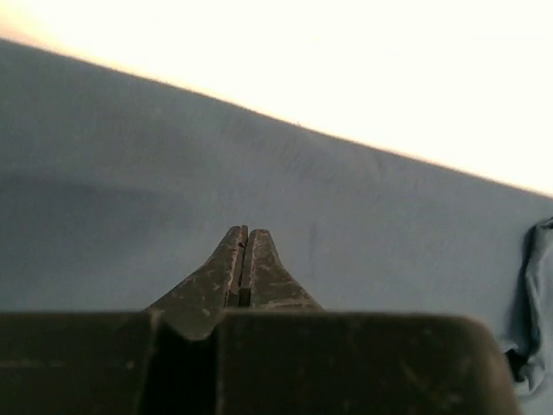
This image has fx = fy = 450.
<question>what is distance of the spot at pixel (62, 368) to the camera</question>
<answer>By my estimate, the spot at pixel (62, 368) is 3.2 cm from the camera.</answer>
<question>Between the blue cloth @ (80, 173) and the spot at pixel (302, 54), which is at greater depth?</question>
<answer>Between the blue cloth @ (80, 173) and the spot at pixel (302, 54), the object deeper in the scene is the spot at pixel (302, 54).</answer>
<question>Please give distance of the spot at pixel (62, 368) from the blue cloth @ (80, 173).</question>
<answer>The Euclidean distance from the spot at pixel (62, 368) to the blue cloth @ (80, 173) measures 15.0 cm.</answer>
<question>Range to the spot at pixel (165, 24)?</question>
<answer>The camera is separated from the spot at pixel (165, 24) by 17.3 cm.</answer>
<question>In this picture, how far from the camera is the spot at pixel (138, 222)?</question>
<answer>The depth of the spot at pixel (138, 222) is 18.4 cm.</answer>
